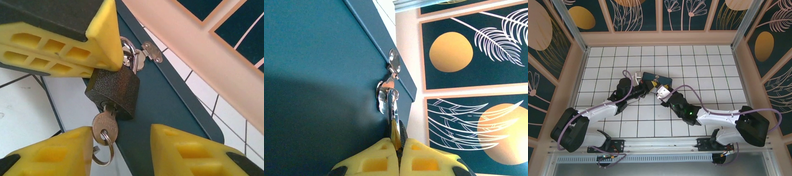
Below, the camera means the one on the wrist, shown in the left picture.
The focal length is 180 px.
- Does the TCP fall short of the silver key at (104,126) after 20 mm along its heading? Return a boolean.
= false
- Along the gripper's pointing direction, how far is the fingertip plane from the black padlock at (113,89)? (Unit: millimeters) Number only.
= 17
